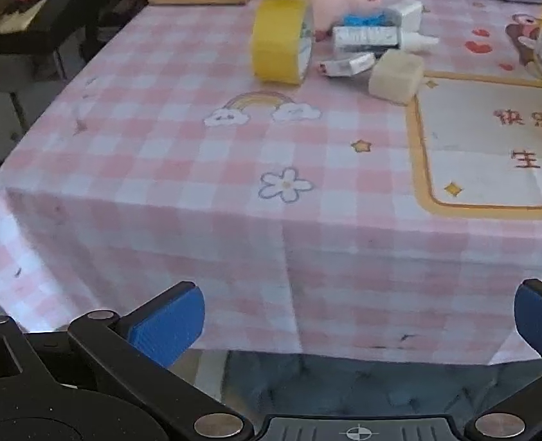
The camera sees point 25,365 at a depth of 7.7 centimeters.
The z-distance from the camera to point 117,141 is 40.8 centimeters.
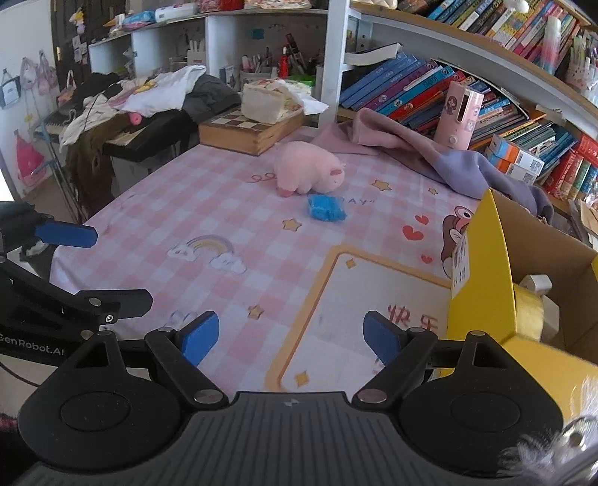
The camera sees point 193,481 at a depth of 3.2 centimeters.
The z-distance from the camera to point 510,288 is 16.4 centimeters.
